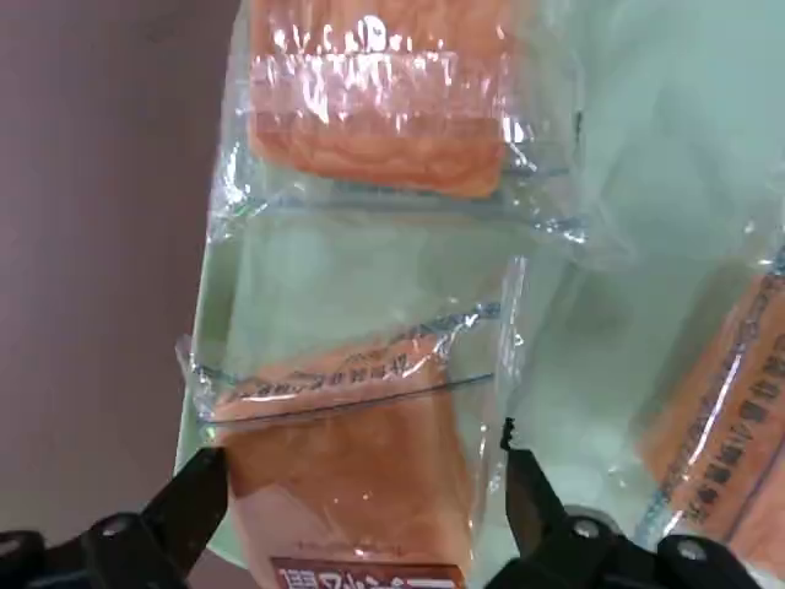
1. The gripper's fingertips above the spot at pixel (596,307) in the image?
No.
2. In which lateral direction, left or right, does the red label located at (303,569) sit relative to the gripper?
Left, as far as I can tell.
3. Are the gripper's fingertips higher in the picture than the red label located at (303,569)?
Yes.
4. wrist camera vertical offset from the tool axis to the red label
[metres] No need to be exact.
0.03 m down in the tool frame.
